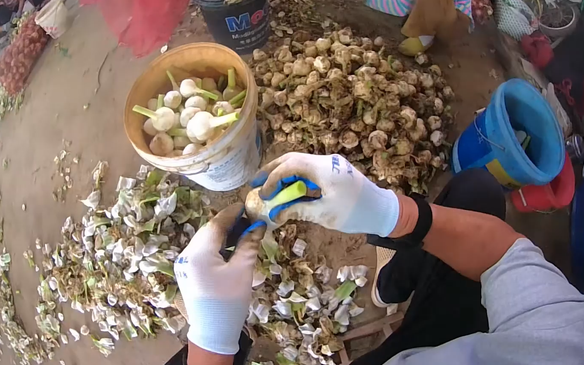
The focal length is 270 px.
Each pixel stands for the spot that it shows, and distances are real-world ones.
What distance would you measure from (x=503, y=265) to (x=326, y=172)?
0.259m

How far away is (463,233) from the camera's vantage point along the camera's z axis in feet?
0.900

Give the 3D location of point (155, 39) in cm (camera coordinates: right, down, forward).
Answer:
(-59.2, -62.6, 91.9)

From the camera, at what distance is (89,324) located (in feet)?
2.432

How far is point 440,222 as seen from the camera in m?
0.283

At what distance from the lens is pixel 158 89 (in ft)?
1.973

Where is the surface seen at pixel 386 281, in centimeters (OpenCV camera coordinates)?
(25.5, 26.3, 63.7)

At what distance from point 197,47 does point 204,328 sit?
63.1 centimetres

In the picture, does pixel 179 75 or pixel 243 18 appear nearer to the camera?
pixel 179 75

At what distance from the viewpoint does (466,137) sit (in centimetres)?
78.8

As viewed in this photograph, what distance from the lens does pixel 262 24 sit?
932 millimetres

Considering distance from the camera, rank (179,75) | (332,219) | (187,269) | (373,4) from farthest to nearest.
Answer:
(373,4) → (179,75) → (332,219) → (187,269)

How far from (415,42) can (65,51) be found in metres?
2.168

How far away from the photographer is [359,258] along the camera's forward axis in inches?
31.55

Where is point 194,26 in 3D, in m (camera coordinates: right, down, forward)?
(-0.487, -0.798, 1.113)

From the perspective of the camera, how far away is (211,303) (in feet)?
0.767

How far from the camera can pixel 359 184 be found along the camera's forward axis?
0.880 feet

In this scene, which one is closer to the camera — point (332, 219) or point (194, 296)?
point (194, 296)

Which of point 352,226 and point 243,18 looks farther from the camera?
point 243,18

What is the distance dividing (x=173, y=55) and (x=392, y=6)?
89.8 centimetres

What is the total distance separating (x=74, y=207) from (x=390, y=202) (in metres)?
1.200

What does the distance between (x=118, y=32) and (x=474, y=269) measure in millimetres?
1715

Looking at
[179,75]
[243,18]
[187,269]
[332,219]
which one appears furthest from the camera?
[243,18]
